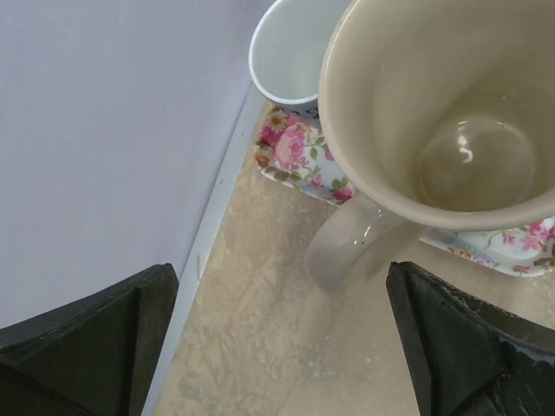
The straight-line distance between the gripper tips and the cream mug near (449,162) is 13 cm.
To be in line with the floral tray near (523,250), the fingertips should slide 13 cm to the right.
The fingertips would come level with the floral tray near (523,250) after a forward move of 4 cm.
